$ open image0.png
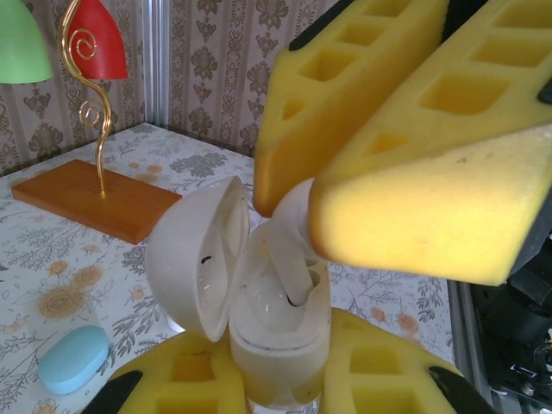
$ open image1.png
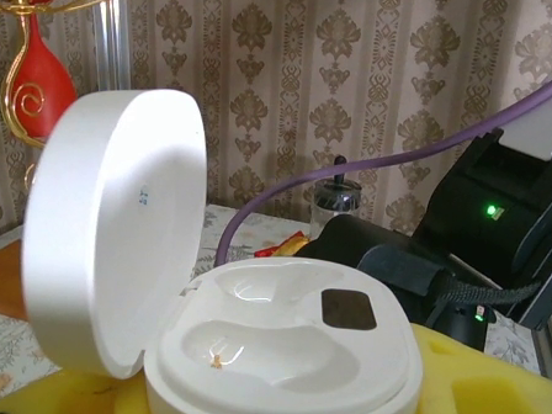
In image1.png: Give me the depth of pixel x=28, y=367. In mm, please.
461 millimeters.
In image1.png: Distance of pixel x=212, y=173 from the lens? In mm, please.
876 millimeters.
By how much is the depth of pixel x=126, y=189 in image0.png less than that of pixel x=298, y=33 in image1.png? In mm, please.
195 millimeters.
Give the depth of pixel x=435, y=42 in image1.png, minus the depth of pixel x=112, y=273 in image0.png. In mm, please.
261 millimeters.
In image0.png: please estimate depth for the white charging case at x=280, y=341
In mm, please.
59 millimeters.
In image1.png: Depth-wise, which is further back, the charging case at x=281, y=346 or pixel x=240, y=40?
Pixel x=240, y=40.
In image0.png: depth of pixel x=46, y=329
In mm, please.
335 millimeters.
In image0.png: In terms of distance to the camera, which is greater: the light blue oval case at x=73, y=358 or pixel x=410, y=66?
The light blue oval case at x=73, y=358.
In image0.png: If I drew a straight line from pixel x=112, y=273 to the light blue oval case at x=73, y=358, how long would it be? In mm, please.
131 millimeters.
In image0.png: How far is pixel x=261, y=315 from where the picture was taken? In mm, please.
64 millimeters.
